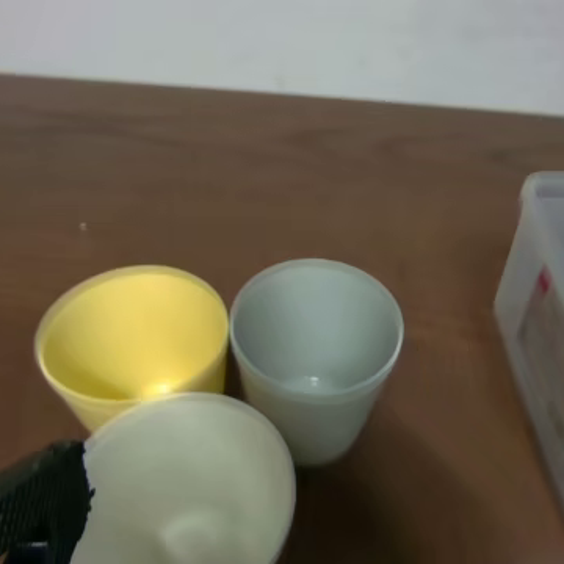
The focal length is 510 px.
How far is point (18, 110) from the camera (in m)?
0.51
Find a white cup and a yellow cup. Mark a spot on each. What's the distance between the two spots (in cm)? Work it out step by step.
White cup: pixel (314, 318), depth ≈ 26.8 cm
Yellow cup: pixel (133, 329), depth ≈ 25.2 cm
Offset in the image plane ≈ 8.9 cm
Depth offset = 26.8 − 25.2 = 1.6 cm
Distance = √(offset in the image plane² + depth offset²) = √(8.9² + 1.6²) = 9.0 cm
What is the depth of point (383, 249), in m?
0.39
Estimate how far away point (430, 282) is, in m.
0.36
